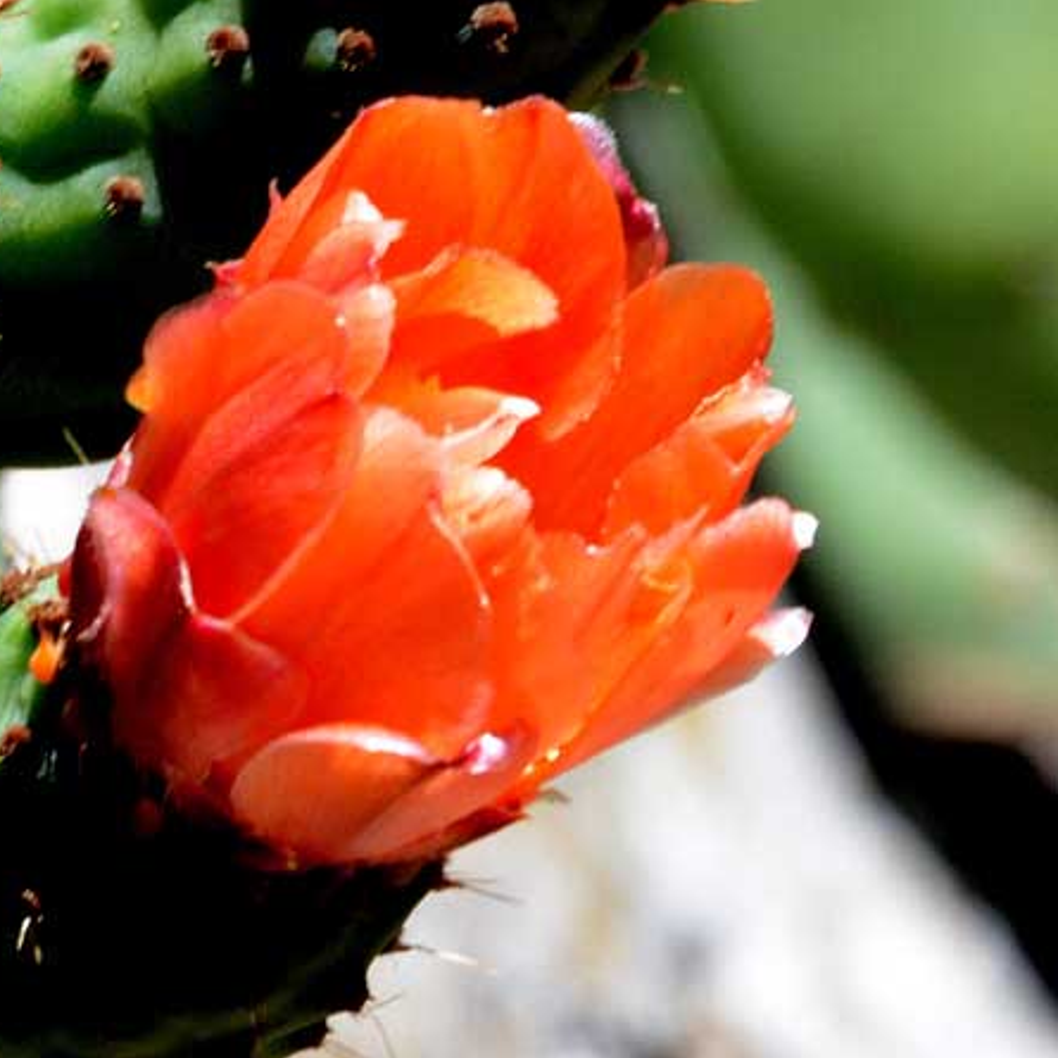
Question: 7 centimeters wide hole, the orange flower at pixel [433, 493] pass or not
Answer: Yes

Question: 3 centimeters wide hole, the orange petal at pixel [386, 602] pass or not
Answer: Yes

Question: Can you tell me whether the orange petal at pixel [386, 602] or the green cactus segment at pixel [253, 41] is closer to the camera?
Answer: That's the orange petal.

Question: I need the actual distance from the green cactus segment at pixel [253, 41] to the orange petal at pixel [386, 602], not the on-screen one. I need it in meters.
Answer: Somewhere around 0.071 meters.

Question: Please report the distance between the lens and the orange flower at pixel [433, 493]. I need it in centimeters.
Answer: The camera is 33.1 centimeters from the orange flower at pixel [433, 493].

